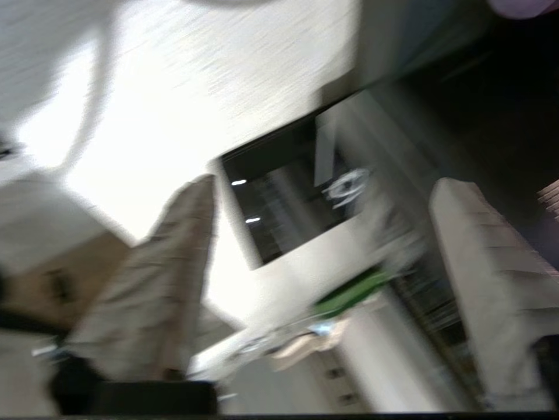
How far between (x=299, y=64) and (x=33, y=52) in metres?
0.18

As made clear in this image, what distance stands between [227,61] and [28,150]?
139 millimetres

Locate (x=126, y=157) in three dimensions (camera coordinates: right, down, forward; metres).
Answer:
(-0.114, -0.039, 0.285)

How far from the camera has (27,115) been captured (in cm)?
22.1

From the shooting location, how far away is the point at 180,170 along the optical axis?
1.083 ft

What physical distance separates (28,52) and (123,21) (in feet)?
0.16

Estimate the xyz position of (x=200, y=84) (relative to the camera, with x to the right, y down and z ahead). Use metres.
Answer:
(-0.055, -0.087, 0.266)

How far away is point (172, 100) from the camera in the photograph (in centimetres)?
26.5

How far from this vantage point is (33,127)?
228 mm

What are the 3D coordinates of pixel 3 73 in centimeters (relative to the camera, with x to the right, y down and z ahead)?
(-14.0, -6.9, 19.7)

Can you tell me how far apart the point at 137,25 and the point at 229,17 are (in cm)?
5.6

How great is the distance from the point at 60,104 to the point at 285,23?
0.15 m

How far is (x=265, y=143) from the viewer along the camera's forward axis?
13.88 inches

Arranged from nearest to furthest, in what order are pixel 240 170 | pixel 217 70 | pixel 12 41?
pixel 12 41, pixel 217 70, pixel 240 170

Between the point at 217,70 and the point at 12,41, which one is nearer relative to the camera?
the point at 12,41

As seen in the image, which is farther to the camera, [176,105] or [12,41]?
[176,105]

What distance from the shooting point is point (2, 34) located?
183 millimetres

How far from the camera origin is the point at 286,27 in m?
0.26

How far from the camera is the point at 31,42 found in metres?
0.19

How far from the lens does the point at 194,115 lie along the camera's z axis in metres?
0.29

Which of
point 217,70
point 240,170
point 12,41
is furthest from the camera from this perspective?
point 240,170

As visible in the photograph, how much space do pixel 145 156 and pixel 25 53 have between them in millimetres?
110

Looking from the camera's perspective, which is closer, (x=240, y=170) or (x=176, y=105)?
(x=176, y=105)
